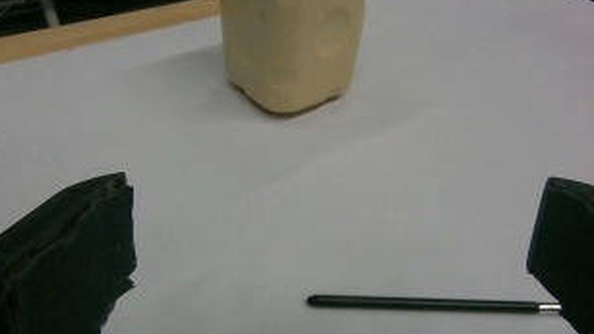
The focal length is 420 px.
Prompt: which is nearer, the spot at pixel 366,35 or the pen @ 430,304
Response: Looks like the pen @ 430,304.

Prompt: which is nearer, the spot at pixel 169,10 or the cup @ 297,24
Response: Looks like the cup @ 297,24.

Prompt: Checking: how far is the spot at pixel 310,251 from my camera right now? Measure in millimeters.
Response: 228 millimeters.

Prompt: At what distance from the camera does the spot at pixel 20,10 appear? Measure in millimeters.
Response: Looks like 1816 millimeters.

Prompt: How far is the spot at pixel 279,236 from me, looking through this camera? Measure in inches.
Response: Roughly 9.2 inches from the viewpoint.

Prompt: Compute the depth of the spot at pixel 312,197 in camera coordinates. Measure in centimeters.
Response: I'd estimate 25.8 centimeters.

